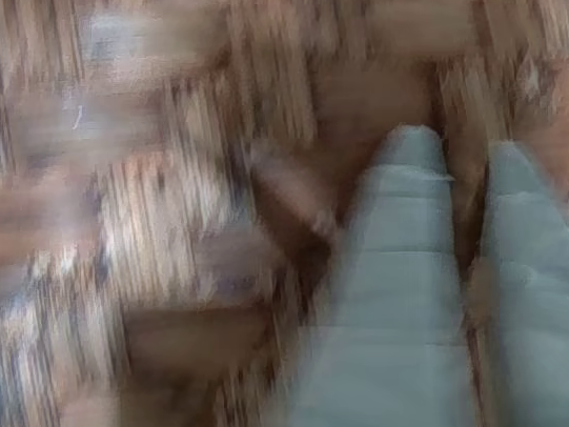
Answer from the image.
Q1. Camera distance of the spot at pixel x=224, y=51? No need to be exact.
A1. Relative to the camera, the spot at pixel x=224, y=51 sits at a depth of 126mm.

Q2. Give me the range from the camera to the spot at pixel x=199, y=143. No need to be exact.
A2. From the viewpoint of this photo, the spot at pixel x=199, y=143 is 125mm away.

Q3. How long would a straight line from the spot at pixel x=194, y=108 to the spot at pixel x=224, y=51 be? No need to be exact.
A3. Taking depth into account, the spot at pixel x=194, y=108 and the spot at pixel x=224, y=51 are 12mm apart.

